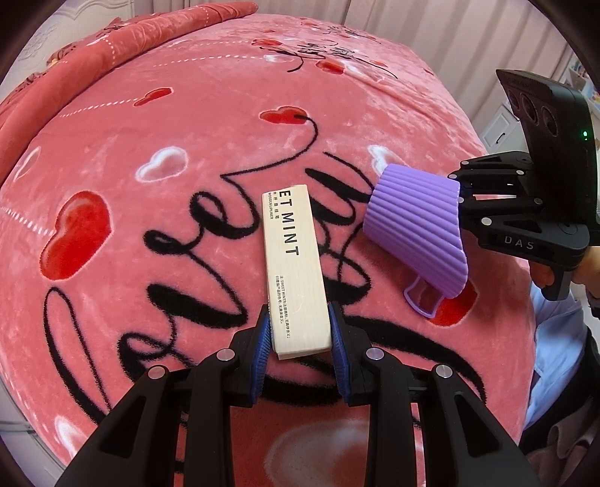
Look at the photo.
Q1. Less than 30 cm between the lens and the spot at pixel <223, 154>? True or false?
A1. true

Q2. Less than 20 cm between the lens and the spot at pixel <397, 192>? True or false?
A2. true

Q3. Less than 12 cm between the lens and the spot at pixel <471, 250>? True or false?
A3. false

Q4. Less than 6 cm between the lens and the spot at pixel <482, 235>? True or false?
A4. false

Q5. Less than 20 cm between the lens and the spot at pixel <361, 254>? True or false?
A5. true

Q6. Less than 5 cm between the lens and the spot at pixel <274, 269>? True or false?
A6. false

